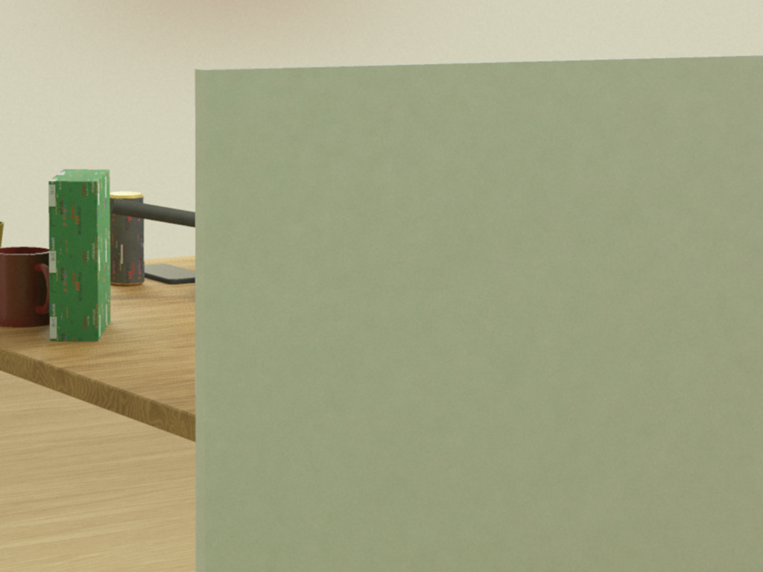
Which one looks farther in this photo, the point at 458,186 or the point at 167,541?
the point at 167,541

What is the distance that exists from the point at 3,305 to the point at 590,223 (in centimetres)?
80.4

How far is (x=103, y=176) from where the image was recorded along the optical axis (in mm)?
2926

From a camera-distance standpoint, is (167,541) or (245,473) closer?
(245,473)

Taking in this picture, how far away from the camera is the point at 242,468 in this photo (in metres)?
2.44

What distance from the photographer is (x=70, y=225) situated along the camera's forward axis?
2.86 metres

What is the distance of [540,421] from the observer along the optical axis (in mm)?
2669

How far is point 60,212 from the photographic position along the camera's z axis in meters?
2.86

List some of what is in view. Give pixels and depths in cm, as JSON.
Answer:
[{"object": "box", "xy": [79, 255], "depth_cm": 286.7}, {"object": "mug", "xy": [24, 287], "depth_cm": 297.5}]

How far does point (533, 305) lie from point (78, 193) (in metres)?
0.61

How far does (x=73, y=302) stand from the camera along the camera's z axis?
287.6 centimetres

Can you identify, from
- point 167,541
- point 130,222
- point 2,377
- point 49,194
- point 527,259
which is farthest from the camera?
point 2,377

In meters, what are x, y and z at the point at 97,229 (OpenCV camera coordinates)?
(-0.355, -0.071, 2.863)

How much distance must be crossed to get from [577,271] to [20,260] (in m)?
0.76

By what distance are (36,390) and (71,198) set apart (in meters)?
3.76

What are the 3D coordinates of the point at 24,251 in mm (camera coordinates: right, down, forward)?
(-474, -46, 3046)

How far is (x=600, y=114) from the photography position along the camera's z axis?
266.1 centimetres

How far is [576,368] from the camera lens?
2690 mm
